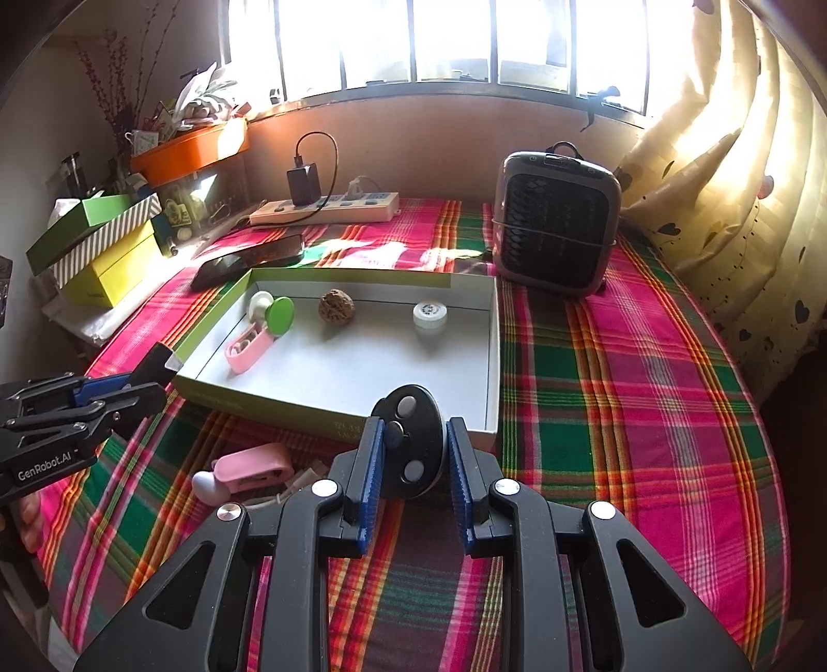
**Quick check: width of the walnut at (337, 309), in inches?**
Just about 1.2 inches.

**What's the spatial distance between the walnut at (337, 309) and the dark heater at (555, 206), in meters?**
~0.209 meters

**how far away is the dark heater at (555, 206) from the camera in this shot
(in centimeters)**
Maybe 23.8 centimeters.

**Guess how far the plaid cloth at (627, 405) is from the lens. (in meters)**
About 0.194 meters.

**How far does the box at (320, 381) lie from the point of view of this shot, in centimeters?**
22.7 centimeters, roughly.

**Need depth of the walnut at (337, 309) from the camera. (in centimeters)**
Its depth is about 25.5 centimeters.

